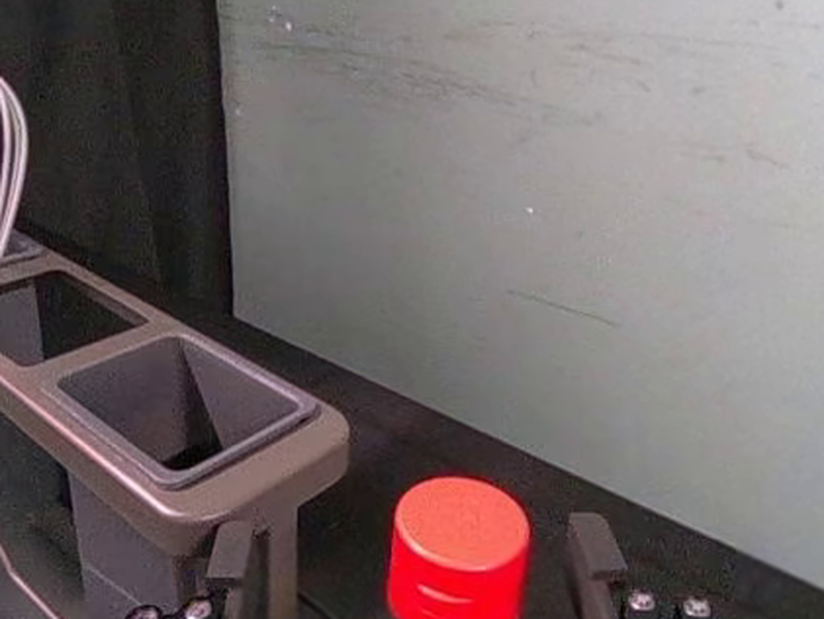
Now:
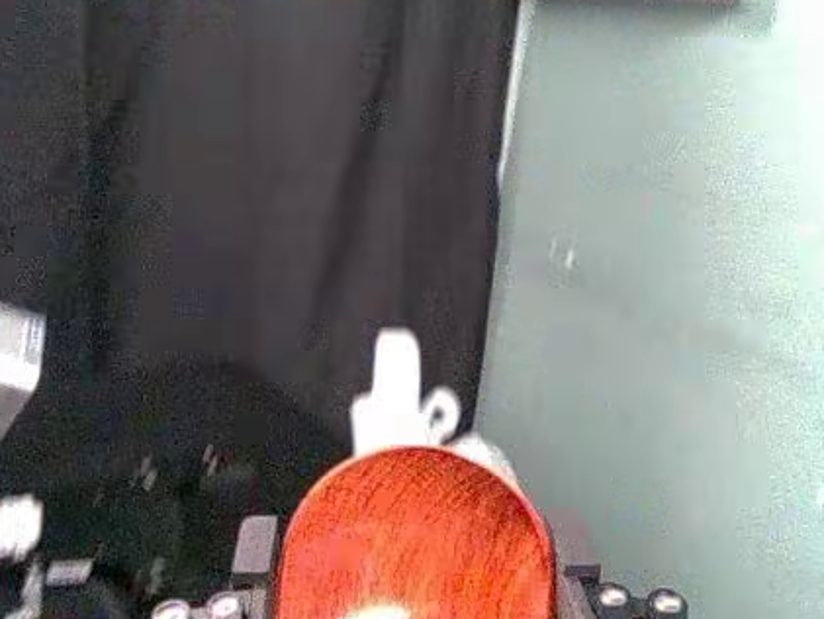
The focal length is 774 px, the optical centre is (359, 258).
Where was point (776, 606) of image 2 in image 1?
[503, 325]
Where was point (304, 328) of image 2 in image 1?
hidden
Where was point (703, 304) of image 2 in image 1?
[411, 45]
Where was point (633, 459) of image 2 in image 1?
[371, 218]
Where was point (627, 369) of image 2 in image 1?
[354, 128]
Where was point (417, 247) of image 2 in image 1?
[132, 34]
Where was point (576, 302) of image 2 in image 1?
[301, 70]
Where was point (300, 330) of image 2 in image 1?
hidden
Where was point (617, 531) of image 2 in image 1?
[368, 293]
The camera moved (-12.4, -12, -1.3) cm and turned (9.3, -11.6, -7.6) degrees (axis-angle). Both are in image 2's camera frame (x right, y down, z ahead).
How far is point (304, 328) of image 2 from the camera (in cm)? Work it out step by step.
In image 1: hidden, so can't triangulate
Depth by eye ≈ 99.1 cm
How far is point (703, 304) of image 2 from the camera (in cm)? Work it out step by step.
In image 1: (411, 45)
Lens distortion: small
Without the rotation = (411, 45) rotated by (-9.3, 11.6, 7.6) degrees = (589, 189)
Disparity in y = 189 - 304 = -115 px
Pixels from centre = 189 - 258 = -69 px
Depth = (focal length × move down - pixels from centre × move ahead) / disparity = (774 × (-12) - (-69) × (-1.3)) / (-115) = (-9288 - 89.7) / (-115) = -9377.7 / (-115) = 81.5 cm
